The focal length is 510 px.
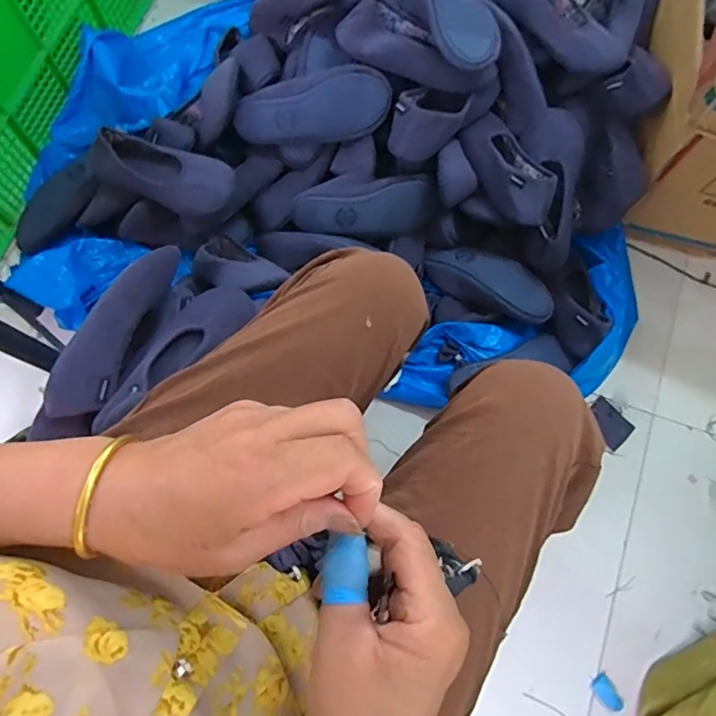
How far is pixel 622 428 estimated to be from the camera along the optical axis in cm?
91.2

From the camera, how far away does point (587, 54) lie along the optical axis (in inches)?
34.17

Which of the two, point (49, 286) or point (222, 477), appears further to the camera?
point (49, 286)

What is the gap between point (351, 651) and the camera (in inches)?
8.69

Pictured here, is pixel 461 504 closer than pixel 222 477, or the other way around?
pixel 222 477

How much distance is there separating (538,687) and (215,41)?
133.4 cm

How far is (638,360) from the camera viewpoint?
3.177 ft

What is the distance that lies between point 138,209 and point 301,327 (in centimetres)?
59.4

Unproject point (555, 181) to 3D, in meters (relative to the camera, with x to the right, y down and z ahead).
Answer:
(0.311, -0.280, 0.833)

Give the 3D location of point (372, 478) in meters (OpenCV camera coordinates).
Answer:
(0.006, 0.054, 0.230)

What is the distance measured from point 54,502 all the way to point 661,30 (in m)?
1.324

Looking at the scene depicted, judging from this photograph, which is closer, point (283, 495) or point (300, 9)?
point (283, 495)

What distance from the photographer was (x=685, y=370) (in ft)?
3.179

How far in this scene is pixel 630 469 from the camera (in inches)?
35.52

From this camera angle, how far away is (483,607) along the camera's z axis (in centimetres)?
38.8

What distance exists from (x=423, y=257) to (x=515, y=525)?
61.6cm

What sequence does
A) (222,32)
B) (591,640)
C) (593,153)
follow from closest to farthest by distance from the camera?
(591,640) → (593,153) → (222,32)

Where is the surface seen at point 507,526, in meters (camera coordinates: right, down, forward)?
(0.113, 0.128, 0.396)

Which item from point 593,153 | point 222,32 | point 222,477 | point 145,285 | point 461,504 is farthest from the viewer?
point 222,32

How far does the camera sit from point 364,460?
23.0cm

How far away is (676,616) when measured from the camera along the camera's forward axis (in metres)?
0.845

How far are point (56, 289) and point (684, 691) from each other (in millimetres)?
1144

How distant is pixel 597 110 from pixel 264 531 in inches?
37.49
